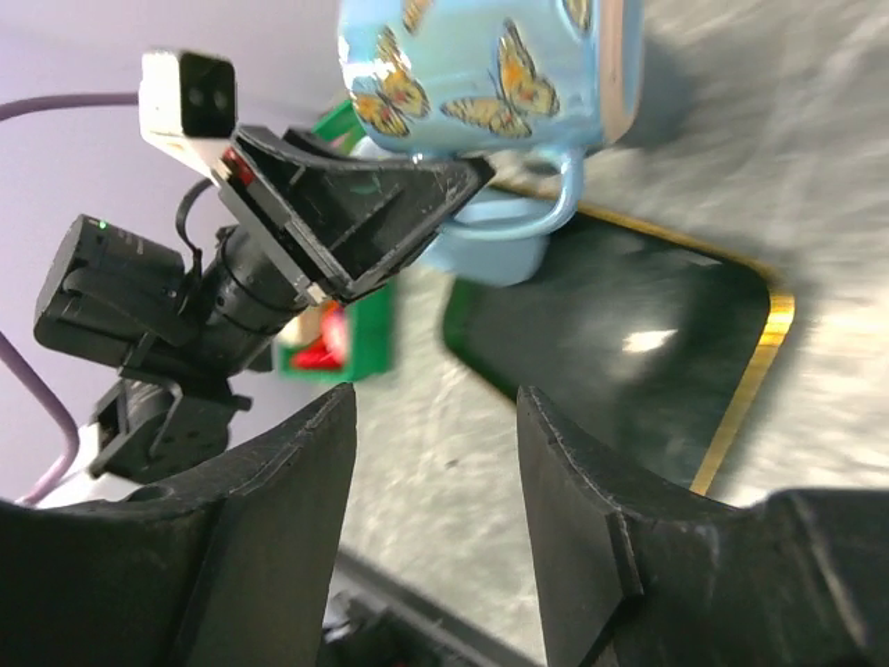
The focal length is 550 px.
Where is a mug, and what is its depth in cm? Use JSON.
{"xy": [449, 77], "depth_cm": 20.9}
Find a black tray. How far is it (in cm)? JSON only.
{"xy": [649, 330], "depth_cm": 40.1}
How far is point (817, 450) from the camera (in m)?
0.311
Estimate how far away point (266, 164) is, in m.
0.269
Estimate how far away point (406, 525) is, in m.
0.645
